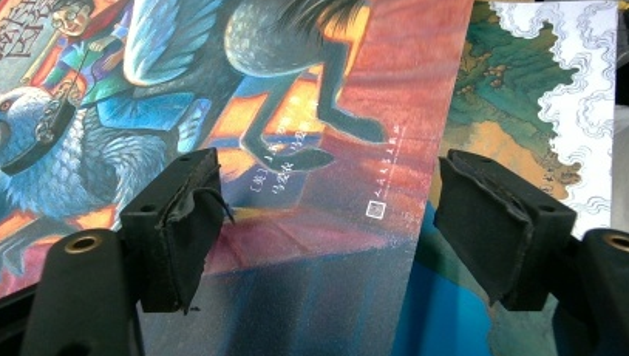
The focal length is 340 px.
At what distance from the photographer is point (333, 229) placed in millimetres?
98

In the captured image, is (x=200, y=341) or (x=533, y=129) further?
(x=533, y=129)

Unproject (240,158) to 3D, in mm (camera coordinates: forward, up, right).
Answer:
(111, 6, -25)

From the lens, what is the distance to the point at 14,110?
0.125 m

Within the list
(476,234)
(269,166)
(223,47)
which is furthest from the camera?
(223,47)

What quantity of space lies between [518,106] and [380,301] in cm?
9.5

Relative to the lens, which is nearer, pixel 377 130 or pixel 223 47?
pixel 377 130

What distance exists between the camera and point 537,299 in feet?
0.223

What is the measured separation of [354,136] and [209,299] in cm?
6.6

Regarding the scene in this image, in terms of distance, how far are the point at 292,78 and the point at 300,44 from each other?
1.7 cm

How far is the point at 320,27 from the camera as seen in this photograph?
0.134 metres

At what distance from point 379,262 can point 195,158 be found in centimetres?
5.7

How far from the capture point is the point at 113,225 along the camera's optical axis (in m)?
0.102

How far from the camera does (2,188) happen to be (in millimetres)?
111

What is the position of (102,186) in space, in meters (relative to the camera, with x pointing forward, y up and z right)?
(0.109, -0.003, -0.070)

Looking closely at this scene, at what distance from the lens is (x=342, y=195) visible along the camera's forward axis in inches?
4.03

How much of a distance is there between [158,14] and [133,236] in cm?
11.5

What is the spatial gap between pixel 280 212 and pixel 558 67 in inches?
4.86

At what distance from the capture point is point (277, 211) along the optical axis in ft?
0.333

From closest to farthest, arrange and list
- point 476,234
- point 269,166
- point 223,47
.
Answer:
point 476,234 → point 269,166 → point 223,47

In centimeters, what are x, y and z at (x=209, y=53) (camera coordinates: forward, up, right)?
(13.3, 4.9, -4.2)

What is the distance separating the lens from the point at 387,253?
94mm
